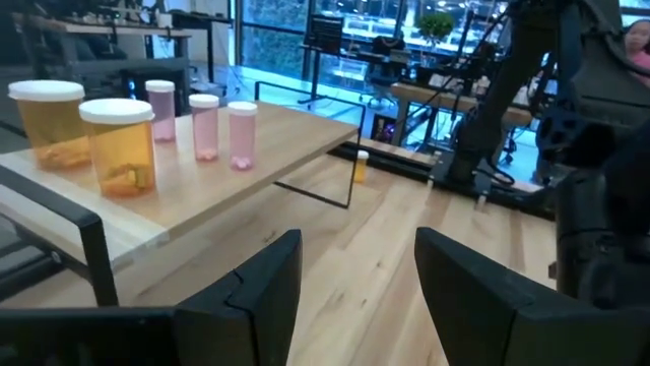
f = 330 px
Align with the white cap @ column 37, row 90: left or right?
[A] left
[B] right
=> [A]
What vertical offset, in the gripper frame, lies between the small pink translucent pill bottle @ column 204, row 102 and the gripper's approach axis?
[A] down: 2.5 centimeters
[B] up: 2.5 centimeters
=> [B]
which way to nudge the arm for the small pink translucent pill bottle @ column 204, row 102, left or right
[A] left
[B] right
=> [A]
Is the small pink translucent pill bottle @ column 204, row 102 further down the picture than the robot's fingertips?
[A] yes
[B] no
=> [B]
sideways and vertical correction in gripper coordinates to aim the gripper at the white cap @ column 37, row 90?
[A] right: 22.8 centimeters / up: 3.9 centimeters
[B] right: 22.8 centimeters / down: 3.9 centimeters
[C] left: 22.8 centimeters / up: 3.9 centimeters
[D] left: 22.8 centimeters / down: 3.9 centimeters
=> [C]
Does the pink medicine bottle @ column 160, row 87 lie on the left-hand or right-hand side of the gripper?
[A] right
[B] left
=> [B]
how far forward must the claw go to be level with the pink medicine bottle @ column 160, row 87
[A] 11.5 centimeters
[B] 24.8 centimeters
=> [B]
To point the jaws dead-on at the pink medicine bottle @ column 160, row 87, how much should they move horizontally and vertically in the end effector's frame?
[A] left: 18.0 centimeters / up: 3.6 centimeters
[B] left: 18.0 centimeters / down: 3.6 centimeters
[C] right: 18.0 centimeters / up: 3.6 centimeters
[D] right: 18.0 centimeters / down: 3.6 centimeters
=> [A]
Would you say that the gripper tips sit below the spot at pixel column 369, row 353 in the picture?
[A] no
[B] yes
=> [A]
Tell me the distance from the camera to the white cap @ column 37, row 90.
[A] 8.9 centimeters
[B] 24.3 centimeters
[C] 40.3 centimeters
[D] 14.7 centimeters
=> [B]
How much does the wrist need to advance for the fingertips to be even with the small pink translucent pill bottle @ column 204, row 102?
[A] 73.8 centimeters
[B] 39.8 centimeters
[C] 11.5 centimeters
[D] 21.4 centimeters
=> [D]
